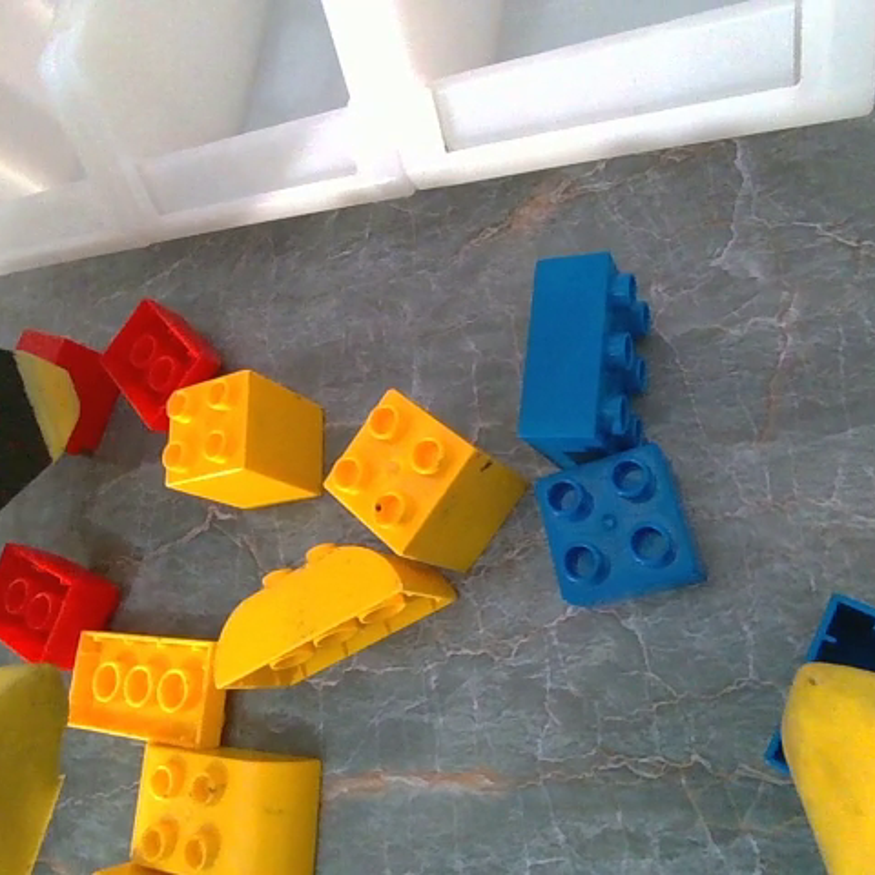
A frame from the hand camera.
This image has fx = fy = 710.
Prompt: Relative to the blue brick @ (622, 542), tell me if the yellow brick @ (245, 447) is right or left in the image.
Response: Left.

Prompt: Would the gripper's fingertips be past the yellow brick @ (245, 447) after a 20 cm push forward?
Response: Yes.

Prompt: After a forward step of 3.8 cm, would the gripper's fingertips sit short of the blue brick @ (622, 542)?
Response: Yes.

